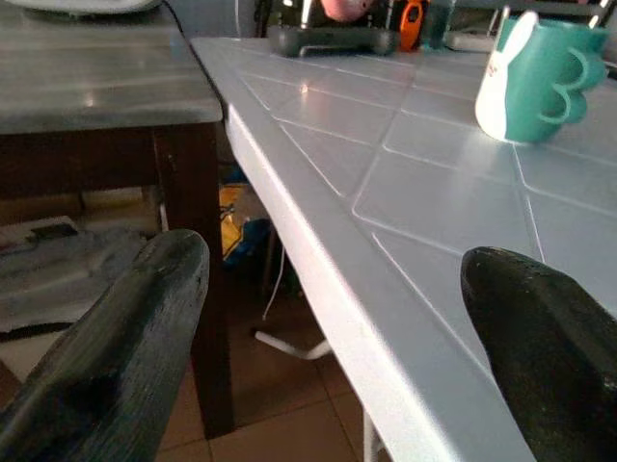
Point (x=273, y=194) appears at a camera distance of 27 cm.
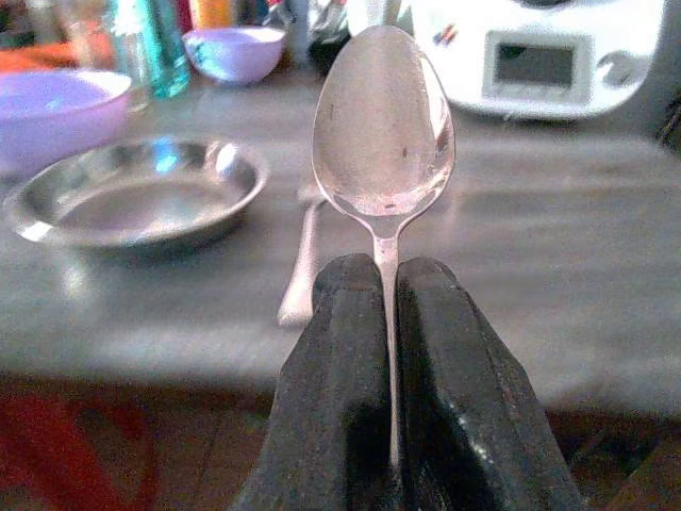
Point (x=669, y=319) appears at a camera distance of 23 cm.
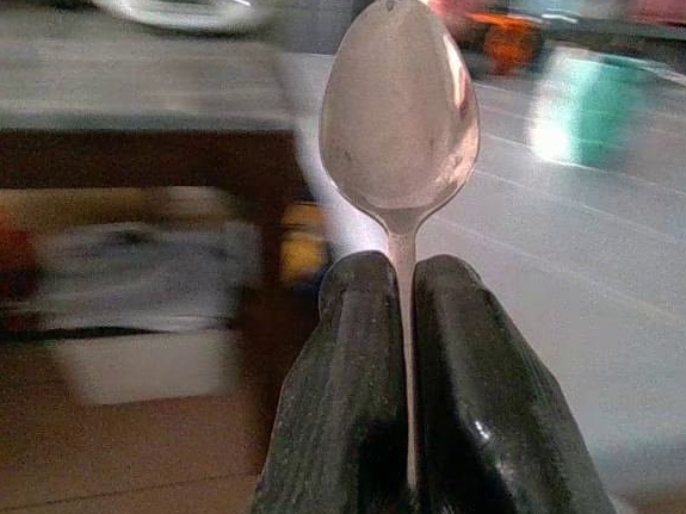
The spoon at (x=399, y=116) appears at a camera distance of 12 cm.
